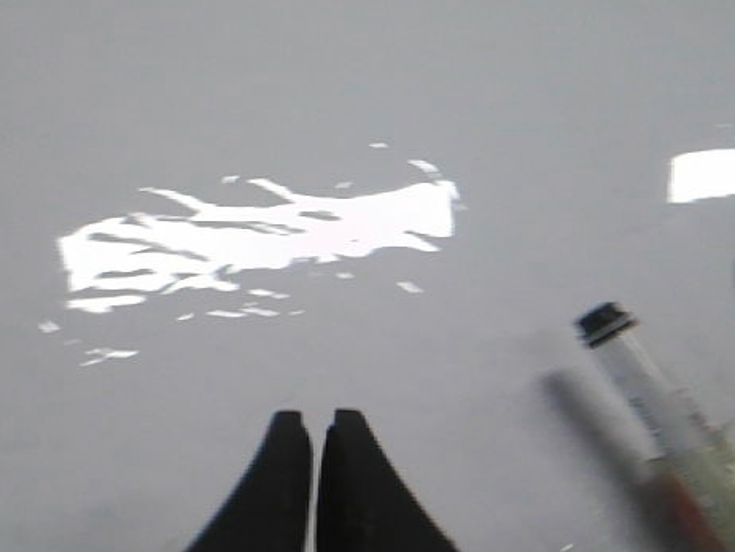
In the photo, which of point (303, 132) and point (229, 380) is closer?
point (229, 380)

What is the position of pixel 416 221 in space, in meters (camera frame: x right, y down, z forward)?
(0.016, -0.018, 0.254)

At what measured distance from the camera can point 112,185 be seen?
22.2 centimetres

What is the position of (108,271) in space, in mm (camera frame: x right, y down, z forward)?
(-71, -1, 211)

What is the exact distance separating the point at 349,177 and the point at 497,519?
0.111 m

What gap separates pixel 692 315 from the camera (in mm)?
278

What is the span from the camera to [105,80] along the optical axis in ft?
0.773

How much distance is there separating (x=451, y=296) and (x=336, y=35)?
0.105 meters

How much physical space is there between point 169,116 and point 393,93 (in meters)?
0.081

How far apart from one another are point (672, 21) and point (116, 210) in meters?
0.261

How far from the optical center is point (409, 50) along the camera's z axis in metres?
0.288

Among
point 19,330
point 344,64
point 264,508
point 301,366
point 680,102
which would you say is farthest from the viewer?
point 680,102

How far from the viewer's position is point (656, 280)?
0.917 feet

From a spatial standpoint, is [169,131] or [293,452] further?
[169,131]

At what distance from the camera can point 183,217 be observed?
0.741ft

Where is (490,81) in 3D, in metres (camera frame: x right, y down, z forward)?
(0.046, -0.073, 0.295)

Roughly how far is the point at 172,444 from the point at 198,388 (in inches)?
0.62

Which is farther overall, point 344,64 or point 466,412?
point 344,64

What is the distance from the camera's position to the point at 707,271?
11.40 inches

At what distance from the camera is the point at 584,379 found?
9.84 inches

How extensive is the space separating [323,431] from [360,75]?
192 mm

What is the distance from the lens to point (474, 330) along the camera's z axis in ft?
0.801

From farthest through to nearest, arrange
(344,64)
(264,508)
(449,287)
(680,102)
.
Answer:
(680,102)
(344,64)
(449,287)
(264,508)
